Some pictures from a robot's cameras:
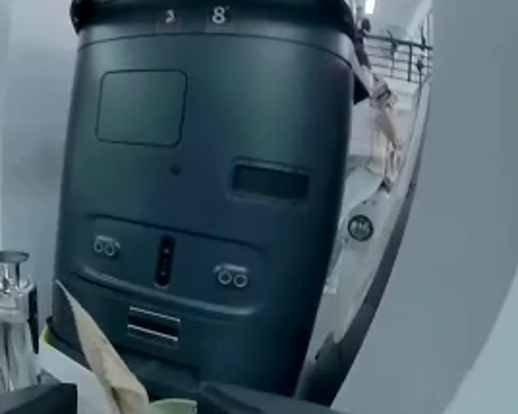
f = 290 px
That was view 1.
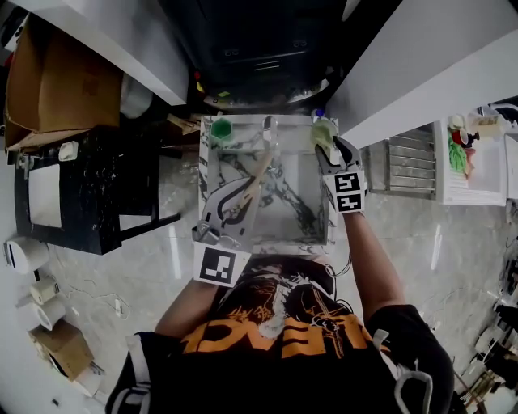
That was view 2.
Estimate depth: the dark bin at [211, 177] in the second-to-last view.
478 mm

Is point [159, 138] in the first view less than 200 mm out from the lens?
no

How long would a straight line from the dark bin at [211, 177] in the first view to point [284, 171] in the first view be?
118 mm

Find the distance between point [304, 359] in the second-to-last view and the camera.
600 mm

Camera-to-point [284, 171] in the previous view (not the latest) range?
488 mm

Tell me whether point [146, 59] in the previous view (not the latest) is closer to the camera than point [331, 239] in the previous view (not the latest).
yes

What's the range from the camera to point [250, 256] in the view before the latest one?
496 mm

